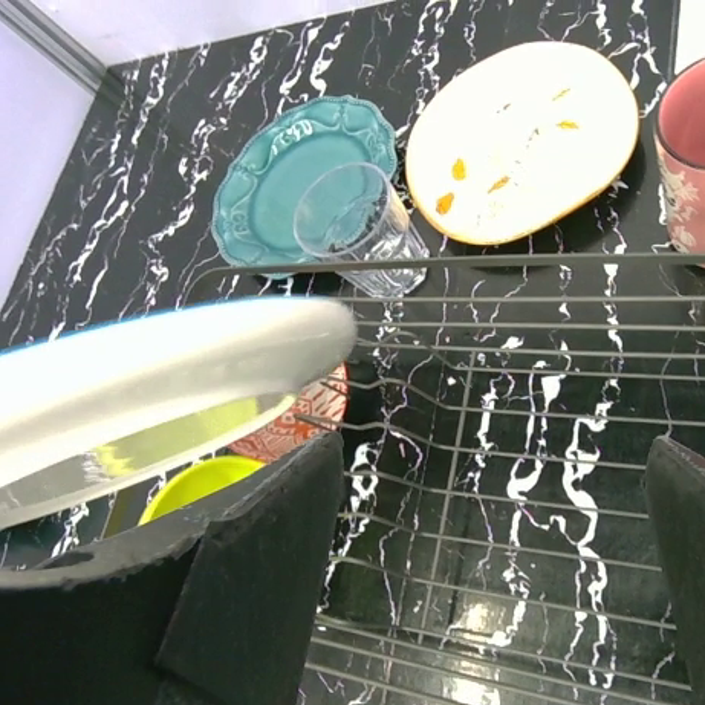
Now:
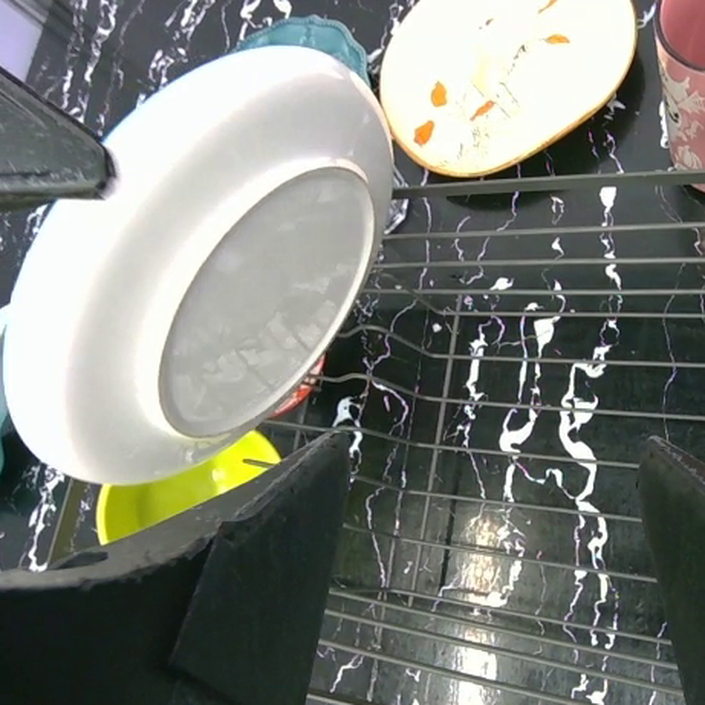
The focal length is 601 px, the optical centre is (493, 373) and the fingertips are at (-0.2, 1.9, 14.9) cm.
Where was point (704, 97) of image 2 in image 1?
[697, 187]
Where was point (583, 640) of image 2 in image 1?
[582, 679]
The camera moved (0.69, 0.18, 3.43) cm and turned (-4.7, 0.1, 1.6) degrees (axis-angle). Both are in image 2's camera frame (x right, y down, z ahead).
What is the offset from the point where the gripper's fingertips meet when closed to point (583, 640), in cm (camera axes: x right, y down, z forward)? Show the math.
In image 1: (582, 679)
Lens distortion: small, but the parallax is too slight for a reliable depth
Depth by eye ≈ 34.6 cm
Right of the camera = (x - centre x) · depth / focal length = (583 - 493) · 34.6 / 601 = 5.2 cm
Down from the camera = (y - centre y) · depth / focal length = (640 - 373) · 34.6 / 601 = 15.4 cm
From the fingertips = (right, down, depth) - fingertips = (5.2, 15.4, 34.6) - (-0.2, 1.9, 14.9) = (5.4, 13.5, 19.7) cm
Between the fingers? no
